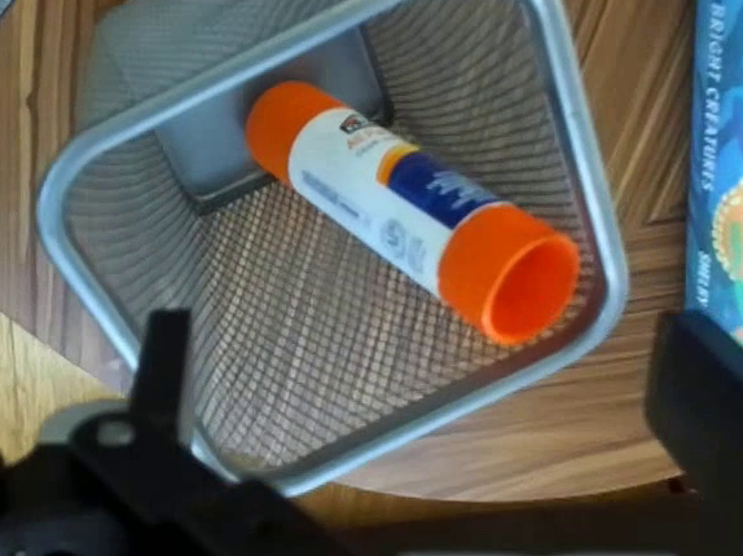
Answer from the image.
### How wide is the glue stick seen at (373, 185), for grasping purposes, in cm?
2.6 centimetres

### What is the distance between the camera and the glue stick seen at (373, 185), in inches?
9.0 inches

